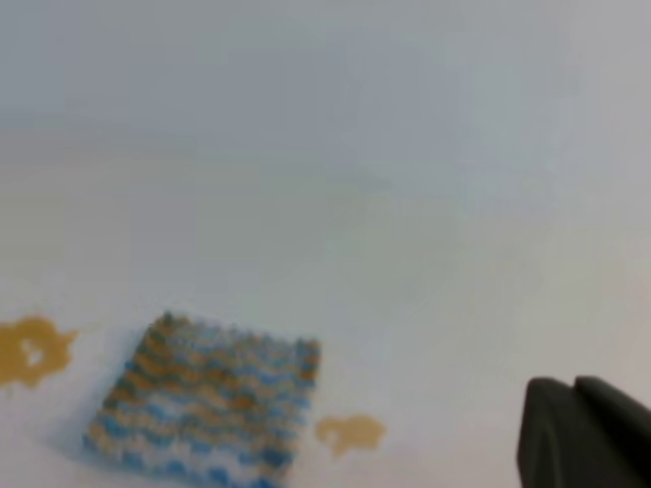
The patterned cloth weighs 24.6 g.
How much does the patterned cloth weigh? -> 24.6 g
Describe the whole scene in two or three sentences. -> A cloth with a wavy blue, brown and white pattern lies on a pale, plain surface. A yellow-brown blotch sits on either side of it, the left one cut off by the edge of the photo. A dark gripper shows in the bottom right corner, and the whole image is blurry.
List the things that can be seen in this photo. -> Patterned cloth, two yellow-brown blotches, dark gripper, pale surface
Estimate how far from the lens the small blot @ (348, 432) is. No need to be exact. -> about 0.34 meters
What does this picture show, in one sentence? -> It shows a blurry view of a patterned cloth lying between two yellow-brown blotches on a pale surface, with part of a dark gripper at the lower right.
